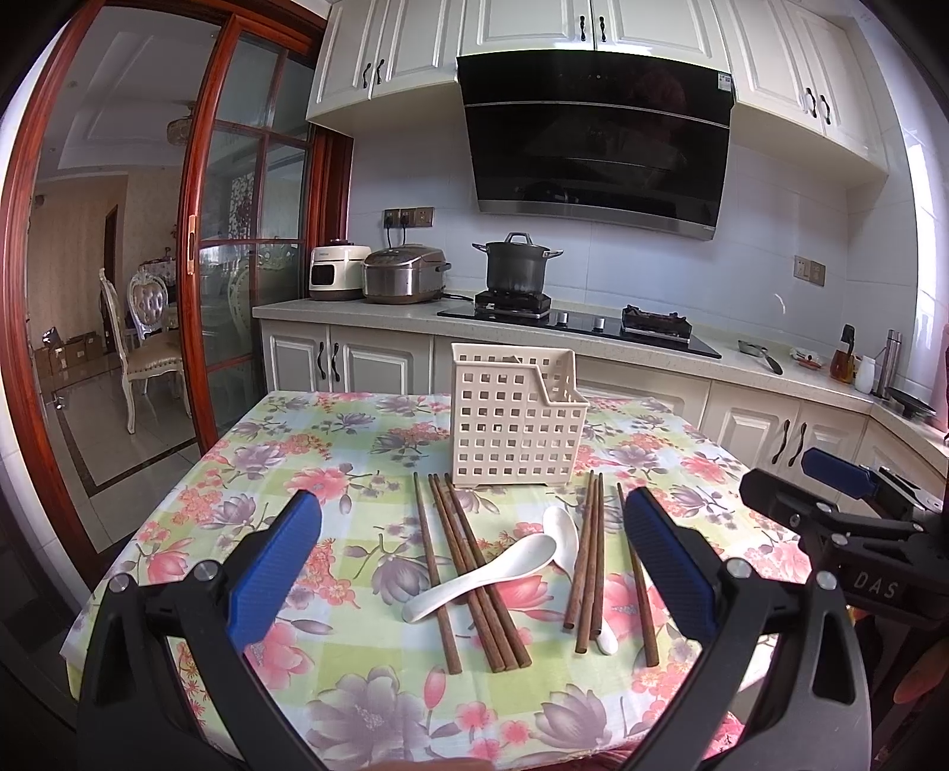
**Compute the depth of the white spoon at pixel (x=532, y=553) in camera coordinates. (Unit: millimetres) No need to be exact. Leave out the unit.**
296

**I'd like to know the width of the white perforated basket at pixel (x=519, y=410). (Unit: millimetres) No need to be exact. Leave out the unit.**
145

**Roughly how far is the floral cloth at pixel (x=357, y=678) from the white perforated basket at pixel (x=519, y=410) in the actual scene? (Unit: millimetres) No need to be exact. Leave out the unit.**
292

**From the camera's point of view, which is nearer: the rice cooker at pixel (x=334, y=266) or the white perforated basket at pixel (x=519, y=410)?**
white perforated basket

